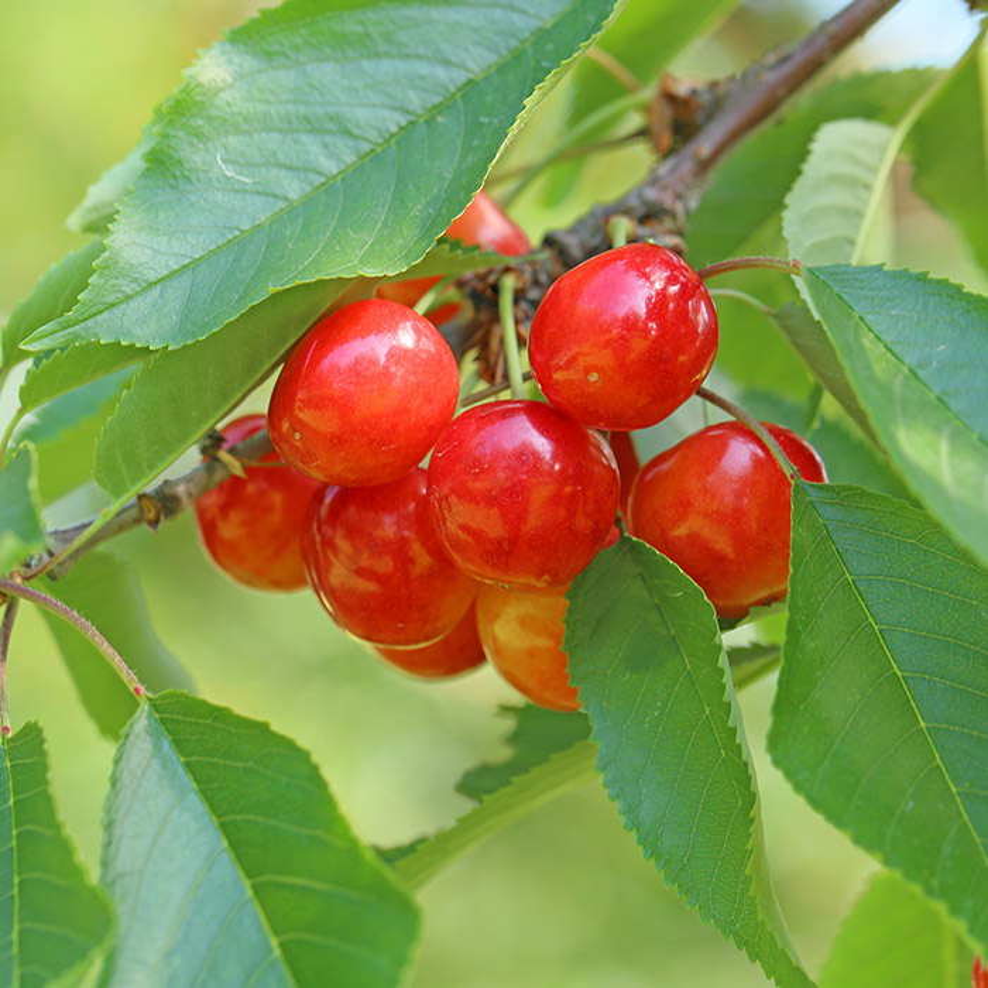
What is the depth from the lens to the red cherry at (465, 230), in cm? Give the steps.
Edges: (382, 299), (491, 197)
Actual size across the line of sight ≈ 1.9 cm
Size in pixels = √((491 - 382)² + (299 - 197)²) = 149 px
Focal length ≈ 3860 px
Distance = focal length × actual size / size in pixels = 3860 × 1.9 / 149 = 49.2 cm
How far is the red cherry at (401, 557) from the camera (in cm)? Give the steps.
Edges: (340, 487), (414, 648)
Actual size across the line of sight ≈ 2.2 cm
Size in pixels = √((414 - 340)² + (648 - 487)²) = 177 px
Distance = focal length × actual size / size in pixels = 3860 × 2.2 / 177 = 48.0 cm
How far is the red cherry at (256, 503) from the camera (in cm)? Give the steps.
Edges: (256, 414), (257, 589)
Actual size across the line of sight ≈ 2.2 cm
Size in pixels = √((257 - 256)² + (589 - 414)²) = 175 px
Distance = focal length × actual size / size in pixels = 3860 × 2.2 / 175 = 48.5 cm
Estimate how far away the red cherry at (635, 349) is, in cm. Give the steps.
Edges: (528, 337), (719, 337)
Actual size across the line of sight ≈ 2.2 cm
Size in pixels = 719 - 528 = 191 px
Distance = focal length × actual size / size in pixels = 3860 × 2.2 / 191 = 44.5 cm
